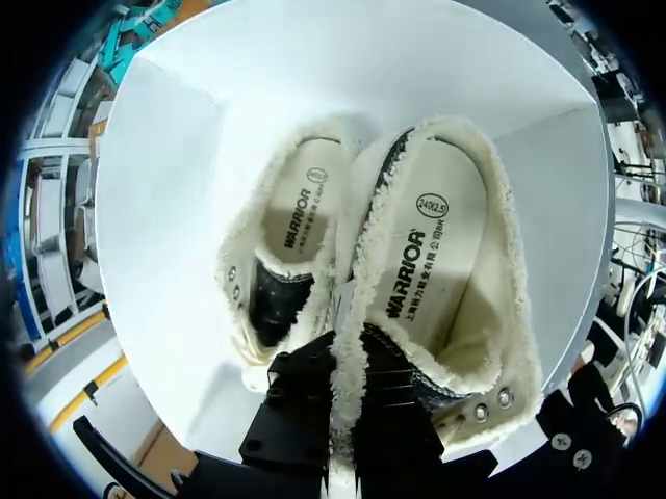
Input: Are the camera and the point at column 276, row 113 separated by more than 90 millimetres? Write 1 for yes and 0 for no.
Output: 1
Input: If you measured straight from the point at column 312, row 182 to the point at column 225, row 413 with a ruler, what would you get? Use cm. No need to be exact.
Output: It's about 29 centimetres.
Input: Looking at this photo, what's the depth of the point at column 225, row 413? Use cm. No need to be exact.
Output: The depth is 20 centimetres.
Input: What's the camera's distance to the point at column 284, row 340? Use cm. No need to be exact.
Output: Close to 15 centimetres.
